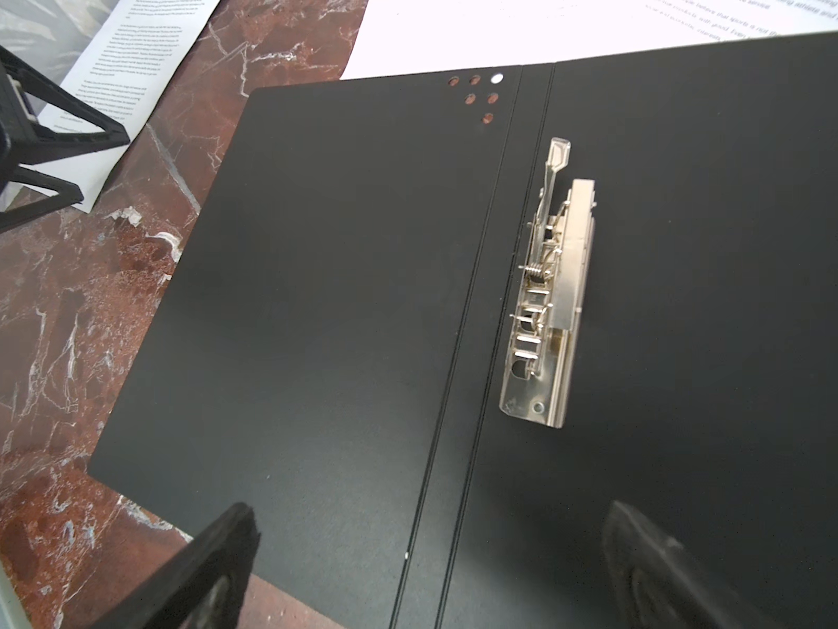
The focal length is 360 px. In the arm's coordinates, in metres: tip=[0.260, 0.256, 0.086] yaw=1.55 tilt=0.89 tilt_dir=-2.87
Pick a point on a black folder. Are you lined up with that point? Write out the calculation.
Black folder: at (308, 399)
Spot straight below the gripper: (479, 497)
Gap right in the image ~ -0.095 m
Gap up in the image ~ 0.047 m
Image right, in the arm's axes = (cos(yaw), sin(yaw)) = (cos(1.55), sin(1.55)) = (0.021, 1.000)
Image up, in the arm's axes = (-sin(yaw), cos(yaw)) = (-1.000, 0.021)
Move = gap right * image right + gap up * image up = -0.095 * (0.021, 1.000) + 0.047 * (-1.000, 0.021) = (-0.049, -0.094) m
Target = tip + move = (0.260, 0.256) + (-0.049, -0.094) = (0.211, 0.162) m
Distance to move = sqrt((-0.049)**2 + (-0.094)**2) = 0.106 m
Lined up (within 0.02 m)? 0.106 >= 0.02, so no
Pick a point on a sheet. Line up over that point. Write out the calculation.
Sheet: at (413, 37)
Spot straight below the gripper: (479, 497)
Gap right in the image ~ -0.031 m
Gap up in the image ~ 0.297 m
Image right, in the arm's axes = (cos(yaw), sin(yaw)) = (cos(1.55), sin(1.55)) = (0.021, 1.000)
Image up, in the arm's axes = (-sin(yaw), cos(yaw)) = (-1.000, 0.021)
Move = gap right * image right + gap up * image up = -0.031 * (0.021, 1.000) + 0.297 * (-1.000, 0.021) = (-0.298, -0.025) m
Target = tip + move = (0.260, 0.256) + (-0.298, -0.025) = (-0.038, 0.231) m
Distance to move = sqrt((-0.298)**2 + (-0.025)**2) = 0.299 m
Already lined up (within 0.02 m)? 0.299 >= 0.02, so no
